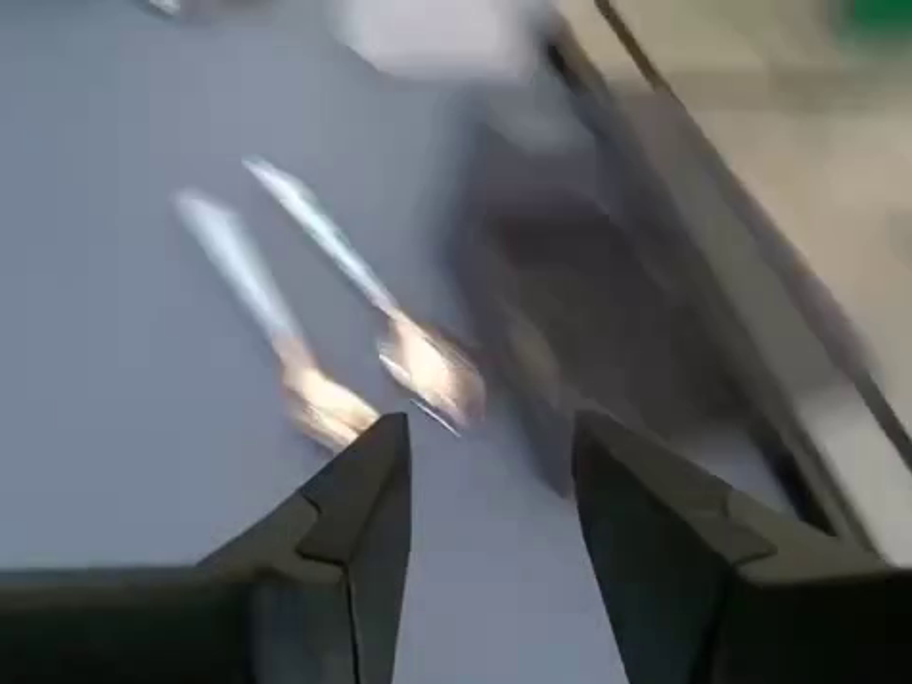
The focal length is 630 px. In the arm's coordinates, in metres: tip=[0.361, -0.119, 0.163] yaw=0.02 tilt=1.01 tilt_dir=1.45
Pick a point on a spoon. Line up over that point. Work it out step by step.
Spoon: at (334, 414)
Where the gripper would land: (352, 649)
Offset right in the picture: about -0.016 m
Offset up in the picture: about 0.100 m
Picture right, in the arm's axes = (cos(yaw), sin(yaw)) = (cos(0.02), sin(0.02)) = (1.000, 0.020)
Picture up, in the arm's axes = (-sin(yaw), cos(yaw)) = (-0.020, 1.000)
Move = offset right * picture right + offset up * picture up = -0.016 * (1.000, 0.020) + 0.100 * (-0.020, 1.000) = (-0.018, 0.100) m
Target = tip + move = (0.361, -0.119) + (-0.018, 0.100) = (0.343, -0.019) m
Length of the move = sqrt((-0.018)^2 + 0.100^2) = 0.102 m
Lined up to begin with (within 0.02 m)? 0.102 >= 0.02, so no
